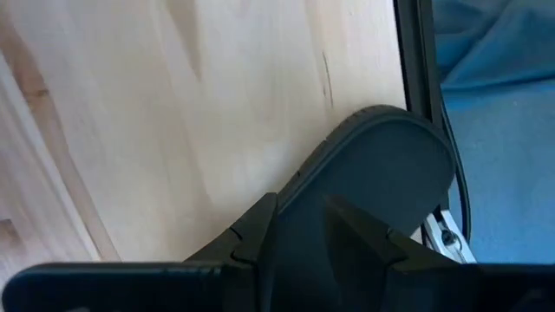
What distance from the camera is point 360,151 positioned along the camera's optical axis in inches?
6.47

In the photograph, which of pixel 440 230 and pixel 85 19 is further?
pixel 440 230

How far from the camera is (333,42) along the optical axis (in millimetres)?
169

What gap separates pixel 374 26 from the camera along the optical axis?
0.17m

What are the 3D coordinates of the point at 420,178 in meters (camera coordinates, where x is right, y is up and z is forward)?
(0.087, -0.013, 0.172)

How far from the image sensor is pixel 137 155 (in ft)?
0.58

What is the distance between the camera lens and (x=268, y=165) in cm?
18.5

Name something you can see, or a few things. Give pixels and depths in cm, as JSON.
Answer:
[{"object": "black slide", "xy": [381, 165], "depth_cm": 16.7}]

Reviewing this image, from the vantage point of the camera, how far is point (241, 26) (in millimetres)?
164

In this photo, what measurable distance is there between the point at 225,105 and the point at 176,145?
0.04 meters

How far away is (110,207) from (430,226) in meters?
0.22

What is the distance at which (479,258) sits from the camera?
0.21m

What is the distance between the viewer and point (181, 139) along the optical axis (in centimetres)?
17.7

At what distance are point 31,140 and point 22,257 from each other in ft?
0.27

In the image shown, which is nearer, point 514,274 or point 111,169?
point 514,274

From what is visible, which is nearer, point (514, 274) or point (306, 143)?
point (514, 274)

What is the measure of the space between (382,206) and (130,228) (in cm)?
16.6

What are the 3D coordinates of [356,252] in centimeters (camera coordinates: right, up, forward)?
(2.1, -2.5, 7.4)
